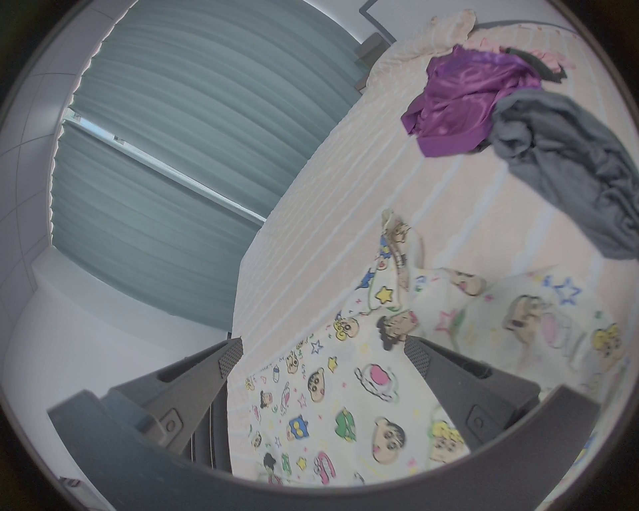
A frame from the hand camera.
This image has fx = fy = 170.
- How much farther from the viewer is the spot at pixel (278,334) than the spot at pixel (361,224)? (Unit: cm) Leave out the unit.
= 6.3
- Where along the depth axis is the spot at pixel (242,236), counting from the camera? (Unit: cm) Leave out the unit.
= 146.9
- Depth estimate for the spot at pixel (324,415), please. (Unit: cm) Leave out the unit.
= 19.6
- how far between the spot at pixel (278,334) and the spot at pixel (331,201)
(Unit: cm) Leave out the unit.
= 38.6
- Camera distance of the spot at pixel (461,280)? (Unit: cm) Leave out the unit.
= 14.4
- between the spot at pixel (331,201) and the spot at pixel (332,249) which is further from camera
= spot at pixel (331,201)
